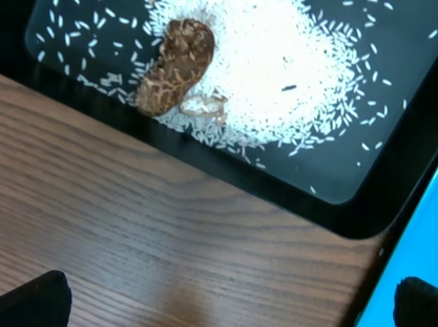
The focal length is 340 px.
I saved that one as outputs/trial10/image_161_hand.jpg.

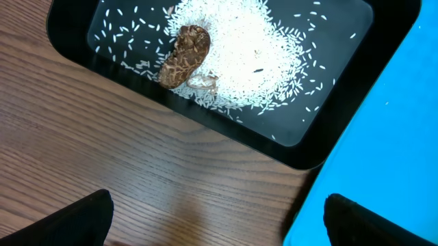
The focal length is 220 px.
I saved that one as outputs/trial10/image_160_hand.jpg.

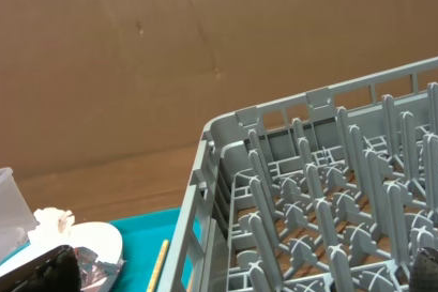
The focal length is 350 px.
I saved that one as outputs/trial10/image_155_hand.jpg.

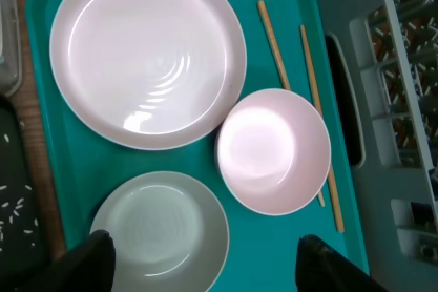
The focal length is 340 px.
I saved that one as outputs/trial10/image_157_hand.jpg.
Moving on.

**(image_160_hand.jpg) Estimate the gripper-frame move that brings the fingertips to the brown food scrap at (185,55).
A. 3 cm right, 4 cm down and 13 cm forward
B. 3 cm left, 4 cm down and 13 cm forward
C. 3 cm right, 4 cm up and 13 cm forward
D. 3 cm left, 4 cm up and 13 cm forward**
D.

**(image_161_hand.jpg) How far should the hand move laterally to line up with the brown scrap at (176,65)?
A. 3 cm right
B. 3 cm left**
B.

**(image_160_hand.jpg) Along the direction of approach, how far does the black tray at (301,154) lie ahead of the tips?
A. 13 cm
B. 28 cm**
A.

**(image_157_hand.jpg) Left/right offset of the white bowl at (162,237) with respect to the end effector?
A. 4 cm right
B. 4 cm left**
B.

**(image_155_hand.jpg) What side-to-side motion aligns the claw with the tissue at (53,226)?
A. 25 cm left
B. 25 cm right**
A.

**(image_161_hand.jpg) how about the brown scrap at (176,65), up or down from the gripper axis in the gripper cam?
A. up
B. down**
A.

